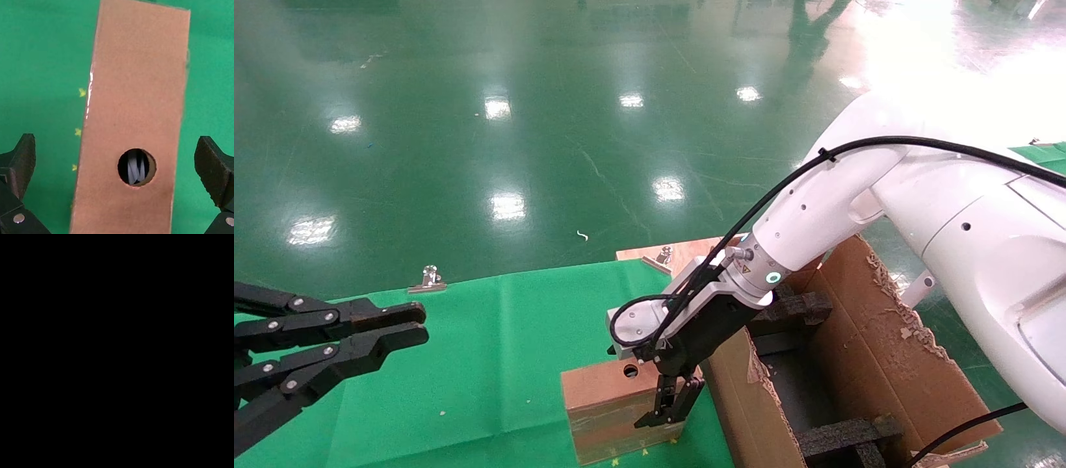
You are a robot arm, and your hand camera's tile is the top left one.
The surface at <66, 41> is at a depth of 39.6 cm.
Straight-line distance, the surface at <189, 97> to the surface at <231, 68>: 8.0 cm.
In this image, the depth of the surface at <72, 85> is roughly 38.8 cm.
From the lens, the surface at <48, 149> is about 37.3 cm away.
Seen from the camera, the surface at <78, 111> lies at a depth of 38.3 cm.
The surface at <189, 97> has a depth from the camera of 39.4 cm.
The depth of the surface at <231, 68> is 40.2 cm.
